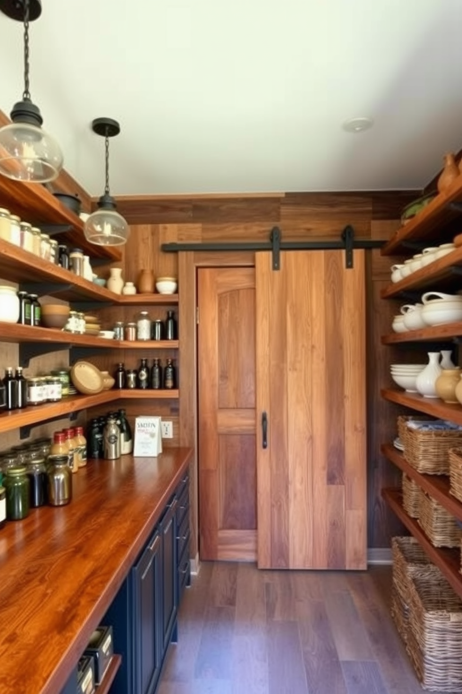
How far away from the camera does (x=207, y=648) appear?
1.97 meters

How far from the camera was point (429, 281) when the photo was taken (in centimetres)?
205

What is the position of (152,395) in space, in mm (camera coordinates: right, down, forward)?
(-519, 322, 2613)

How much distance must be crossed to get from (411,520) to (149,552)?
4.44 feet

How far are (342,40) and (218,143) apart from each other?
0.82 m

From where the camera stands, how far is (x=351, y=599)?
2357 mm

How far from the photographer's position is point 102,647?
3.76 ft

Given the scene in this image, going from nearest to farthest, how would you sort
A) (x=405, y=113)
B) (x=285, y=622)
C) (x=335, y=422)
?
(x=405, y=113) < (x=285, y=622) < (x=335, y=422)

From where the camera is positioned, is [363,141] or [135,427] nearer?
[363,141]

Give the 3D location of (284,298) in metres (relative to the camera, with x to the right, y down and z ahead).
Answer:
(0.35, -0.32, 2.62)

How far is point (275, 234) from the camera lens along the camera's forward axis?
263 centimetres

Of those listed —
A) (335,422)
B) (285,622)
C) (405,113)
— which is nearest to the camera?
(405,113)

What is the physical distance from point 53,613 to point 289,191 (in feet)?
8.46

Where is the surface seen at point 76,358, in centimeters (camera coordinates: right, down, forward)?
(-103, 8, 263)

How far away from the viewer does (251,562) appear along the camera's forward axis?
2723 mm

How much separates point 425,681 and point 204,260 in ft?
8.21

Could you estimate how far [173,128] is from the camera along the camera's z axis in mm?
1929

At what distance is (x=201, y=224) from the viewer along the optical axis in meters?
2.76

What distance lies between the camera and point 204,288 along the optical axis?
8.98 ft

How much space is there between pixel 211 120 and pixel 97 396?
153cm

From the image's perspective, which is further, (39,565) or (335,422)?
(335,422)

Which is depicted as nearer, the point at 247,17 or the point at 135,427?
the point at 247,17

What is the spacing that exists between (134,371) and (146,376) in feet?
0.32
